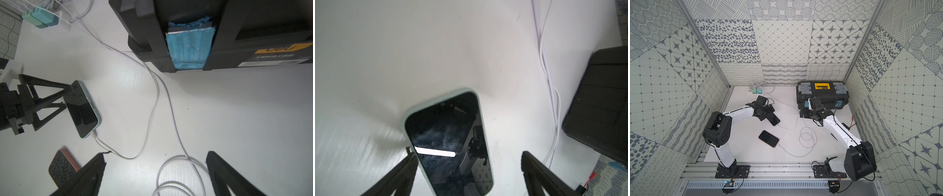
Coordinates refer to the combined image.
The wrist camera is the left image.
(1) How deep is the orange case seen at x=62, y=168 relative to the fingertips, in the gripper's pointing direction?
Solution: 4.7 in
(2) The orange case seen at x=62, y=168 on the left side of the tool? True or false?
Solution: true
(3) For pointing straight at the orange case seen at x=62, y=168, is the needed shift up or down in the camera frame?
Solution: down
